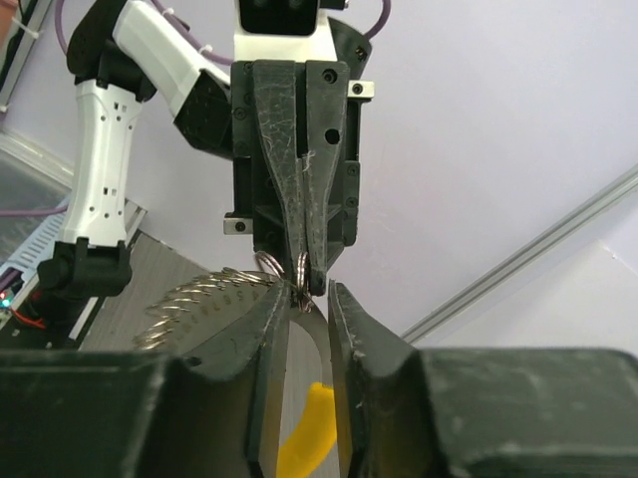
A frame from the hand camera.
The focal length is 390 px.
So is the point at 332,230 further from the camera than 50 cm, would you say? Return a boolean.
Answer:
false
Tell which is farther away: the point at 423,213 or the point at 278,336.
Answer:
the point at 423,213
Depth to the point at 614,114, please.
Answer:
73.5 cm
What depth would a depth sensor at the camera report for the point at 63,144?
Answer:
69.8 cm
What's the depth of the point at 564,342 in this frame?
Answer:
75.4 cm
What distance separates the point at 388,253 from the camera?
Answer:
90.1 cm
